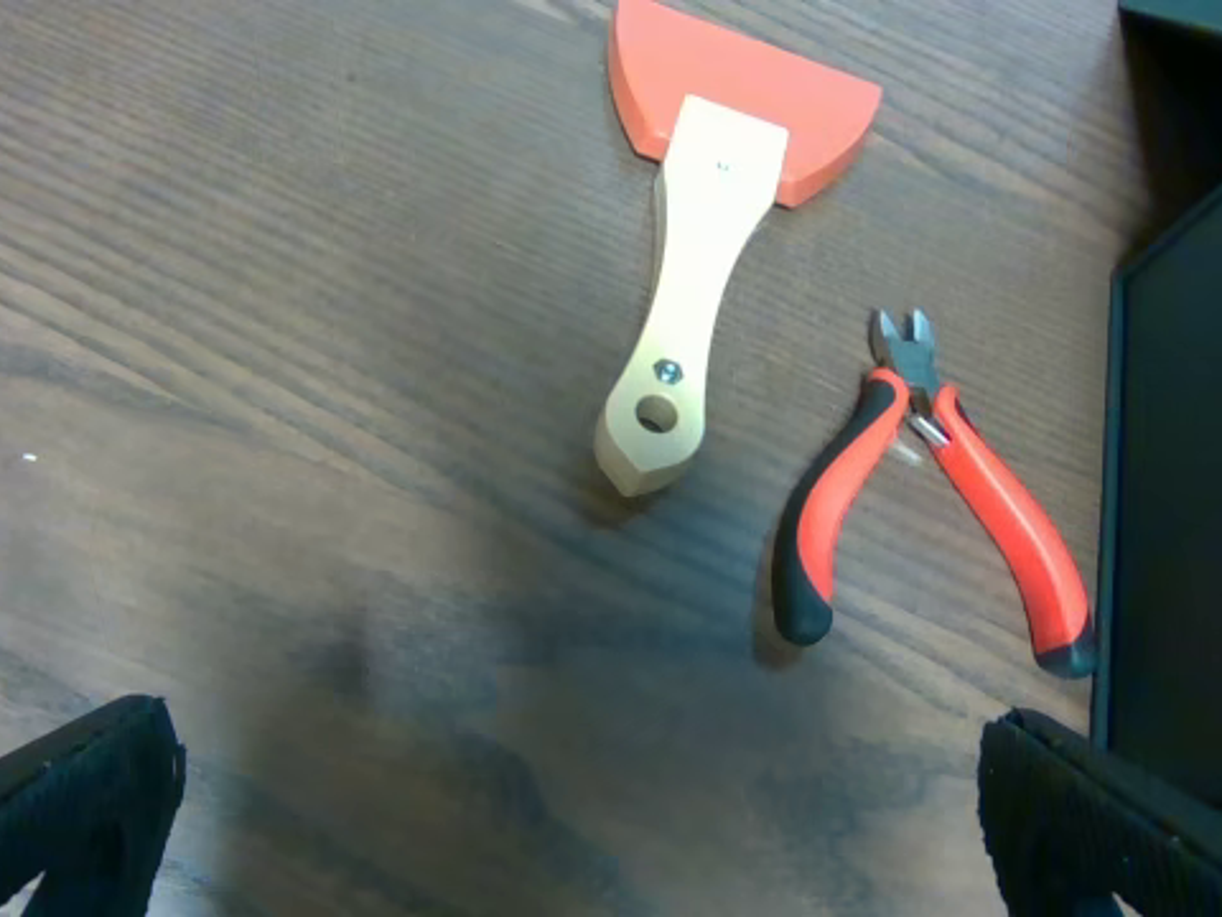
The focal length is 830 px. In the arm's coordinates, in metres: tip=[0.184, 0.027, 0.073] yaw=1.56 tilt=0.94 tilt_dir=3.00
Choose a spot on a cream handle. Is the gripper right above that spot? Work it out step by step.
Cream handle: at (726, 149)
Where the gripper would land: (502, 811)
Error right in the image ≈ 0.054 m
Error up in the image ≈ 0.180 m
Image right, in the arm's axes = (cos(yaw), sin(yaw)) = (cos(1.56), sin(1.56)) = (0.011, 1.000)
Image up, in the arm's axes = (-sin(yaw), cos(yaw)) = (-1.000, 0.011)
Move = error right × image right + error up × image up = 0.054 × (0.011, 1.000) + 0.180 × (-1.000, 0.011) = (-0.179, 0.056) m
Target = tip + move = (0.184, 0.027) + (-0.179, 0.056) = (0.005, 0.083) m
Length of the move = √((-0.179)² + 0.056²) = 0.188 m
Lined up (within 0.02 m)? 0.188 ≥ 0.02, so no
